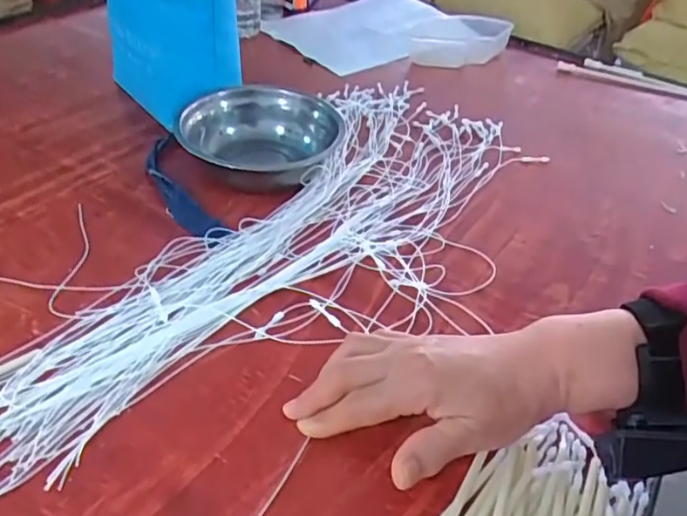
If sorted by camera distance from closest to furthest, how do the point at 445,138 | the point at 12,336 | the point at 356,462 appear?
the point at 356,462 → the point at 12,336 → the point at 445,138

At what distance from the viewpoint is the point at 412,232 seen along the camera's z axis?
1.801ft

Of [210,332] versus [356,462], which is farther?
[210,332]

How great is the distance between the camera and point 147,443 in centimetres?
37.5

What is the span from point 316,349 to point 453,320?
11.4cm

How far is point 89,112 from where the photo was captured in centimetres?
68.2

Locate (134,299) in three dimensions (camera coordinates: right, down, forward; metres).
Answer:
(-0.156, 0.031, 0.454)

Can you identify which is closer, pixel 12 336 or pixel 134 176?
pixel 12 336

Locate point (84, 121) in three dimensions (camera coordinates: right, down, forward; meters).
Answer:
(-0.284, -0.149, 0.663)

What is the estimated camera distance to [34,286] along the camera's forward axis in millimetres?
470

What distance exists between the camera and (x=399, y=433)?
0.377 metres

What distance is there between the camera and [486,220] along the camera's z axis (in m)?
0.584

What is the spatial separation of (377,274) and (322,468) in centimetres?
18.3

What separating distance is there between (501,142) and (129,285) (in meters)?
0.436

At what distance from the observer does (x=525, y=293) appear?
0.500 metres

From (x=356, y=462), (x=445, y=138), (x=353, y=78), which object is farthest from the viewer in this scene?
(x=353, y=78)

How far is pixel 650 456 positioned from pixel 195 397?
282 mm

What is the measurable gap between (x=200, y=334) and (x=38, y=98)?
0.436 metres

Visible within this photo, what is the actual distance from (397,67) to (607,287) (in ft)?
1.573

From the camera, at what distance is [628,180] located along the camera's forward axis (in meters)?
0.654

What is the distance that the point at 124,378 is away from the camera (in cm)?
40.1

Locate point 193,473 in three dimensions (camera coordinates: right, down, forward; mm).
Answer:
(-89, 128, 359)

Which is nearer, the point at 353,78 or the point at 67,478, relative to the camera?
the point at 67,478
